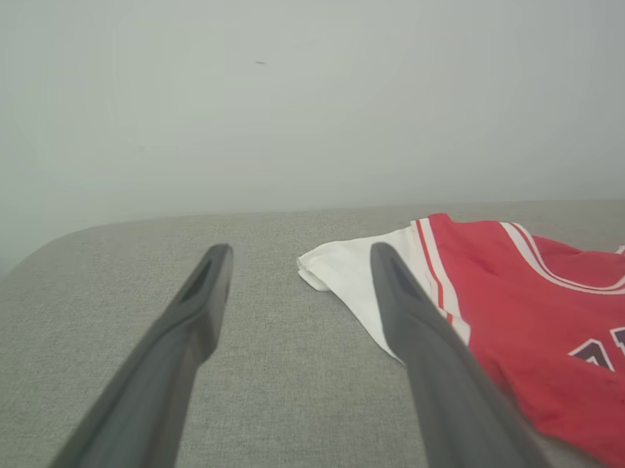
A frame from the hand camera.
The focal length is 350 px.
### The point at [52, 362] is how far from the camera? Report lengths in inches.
roughly 9.7in

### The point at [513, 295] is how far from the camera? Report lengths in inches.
roughly 10.1in

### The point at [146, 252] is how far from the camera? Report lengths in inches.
roughly 14.4in

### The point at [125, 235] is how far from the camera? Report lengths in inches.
roughly 16.1in

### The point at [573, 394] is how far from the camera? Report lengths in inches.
roughly 7.0in

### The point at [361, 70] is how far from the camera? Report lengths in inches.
roughly 19.5in

